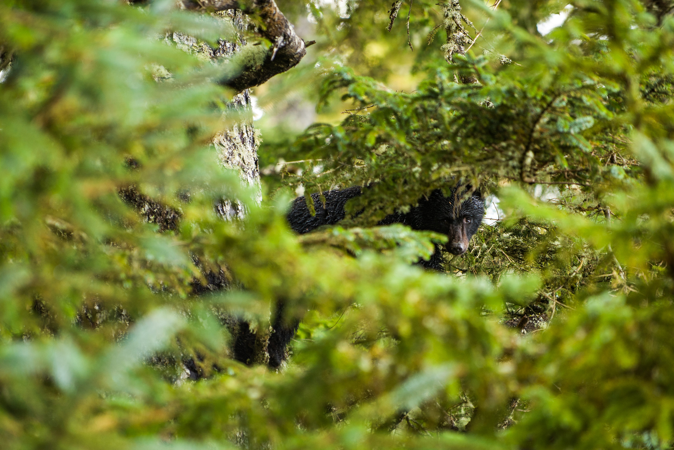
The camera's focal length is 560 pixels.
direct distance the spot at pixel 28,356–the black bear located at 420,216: 152.8 centimeters
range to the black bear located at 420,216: 212.9 centimeters
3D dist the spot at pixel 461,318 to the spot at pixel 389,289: 13.6 centimeters
